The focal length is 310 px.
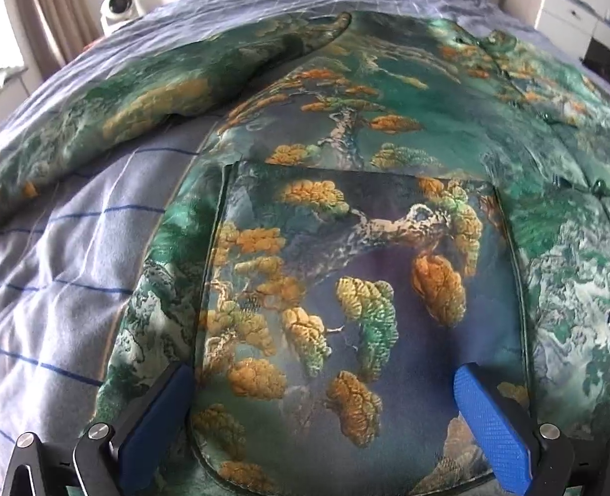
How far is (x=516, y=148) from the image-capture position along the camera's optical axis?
0.15 m

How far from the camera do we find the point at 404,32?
0.28 m

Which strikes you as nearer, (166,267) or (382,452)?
(382,452)

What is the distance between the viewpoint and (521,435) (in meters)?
0.05

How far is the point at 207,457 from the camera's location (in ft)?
0.25

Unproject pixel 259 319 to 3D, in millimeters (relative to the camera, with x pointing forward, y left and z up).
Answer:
(98, 15, -24)

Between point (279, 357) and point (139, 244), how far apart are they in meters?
0.10

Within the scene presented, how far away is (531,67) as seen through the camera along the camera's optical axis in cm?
25.4

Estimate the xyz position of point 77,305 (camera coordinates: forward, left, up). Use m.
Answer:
(0.123, 0.117, -0.026)

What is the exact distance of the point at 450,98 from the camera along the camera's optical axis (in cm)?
18.1

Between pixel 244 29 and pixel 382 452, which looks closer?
pixel 382 452

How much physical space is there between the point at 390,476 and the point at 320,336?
0.05 m

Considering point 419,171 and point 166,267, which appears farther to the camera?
point 419,171

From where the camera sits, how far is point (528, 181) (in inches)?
5.19

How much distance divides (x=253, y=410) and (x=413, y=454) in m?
0.05

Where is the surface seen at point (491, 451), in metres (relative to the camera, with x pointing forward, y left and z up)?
(0.059, -0.052, -0.056)

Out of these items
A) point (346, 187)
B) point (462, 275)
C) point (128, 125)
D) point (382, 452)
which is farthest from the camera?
point (128, 125)

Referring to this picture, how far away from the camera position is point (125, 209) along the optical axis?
15.6 centimetres

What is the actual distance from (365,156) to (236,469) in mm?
139

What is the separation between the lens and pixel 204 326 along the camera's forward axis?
3.94 inches

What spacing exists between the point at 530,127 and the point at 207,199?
22.0cm

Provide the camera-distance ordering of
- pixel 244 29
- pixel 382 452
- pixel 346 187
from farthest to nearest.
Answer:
pixel 244 29 > pixel 346 187 > pixel 382 452

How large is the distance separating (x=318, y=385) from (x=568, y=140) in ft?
0.83
